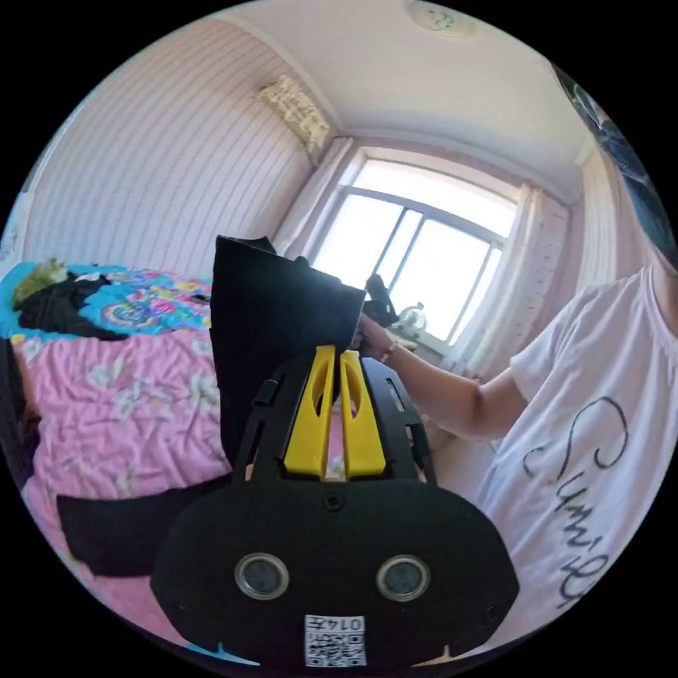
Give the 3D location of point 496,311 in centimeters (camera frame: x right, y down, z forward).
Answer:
(174.7, -37.6, 181.6)

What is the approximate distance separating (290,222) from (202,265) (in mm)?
1443

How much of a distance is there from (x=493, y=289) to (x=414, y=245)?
119.1 centimetres

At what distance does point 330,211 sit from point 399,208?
3.509 feet

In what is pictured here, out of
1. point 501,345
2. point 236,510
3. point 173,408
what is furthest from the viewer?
point 501,345

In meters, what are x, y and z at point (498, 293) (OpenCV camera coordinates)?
(1.806, -0.591, 1.800)

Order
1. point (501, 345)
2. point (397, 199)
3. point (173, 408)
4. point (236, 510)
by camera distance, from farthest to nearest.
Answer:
point (397, 199) > point (501, 345) > point (173, 408) > point (236, 510)

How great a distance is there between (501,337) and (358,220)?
2.538m

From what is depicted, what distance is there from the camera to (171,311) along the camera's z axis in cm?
108.3

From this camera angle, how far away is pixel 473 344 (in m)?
1.945

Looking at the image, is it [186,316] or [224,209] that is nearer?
[186,316]

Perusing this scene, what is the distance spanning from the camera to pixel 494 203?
1.827 metres

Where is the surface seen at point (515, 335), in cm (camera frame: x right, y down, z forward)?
(190.6, -10.4, 167.4)

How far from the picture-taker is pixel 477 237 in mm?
2052

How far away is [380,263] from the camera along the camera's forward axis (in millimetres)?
2583

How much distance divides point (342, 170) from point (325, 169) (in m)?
0.270

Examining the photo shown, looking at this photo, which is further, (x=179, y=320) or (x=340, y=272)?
(x=340, y=272)

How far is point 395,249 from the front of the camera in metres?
2.524

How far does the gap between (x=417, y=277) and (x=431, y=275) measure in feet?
0.638

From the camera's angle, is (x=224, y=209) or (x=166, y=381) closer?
(x=166, y=381)

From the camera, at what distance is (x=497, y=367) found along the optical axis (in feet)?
5.760

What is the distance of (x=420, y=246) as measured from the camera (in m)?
2.391

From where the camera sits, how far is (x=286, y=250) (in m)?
2.823
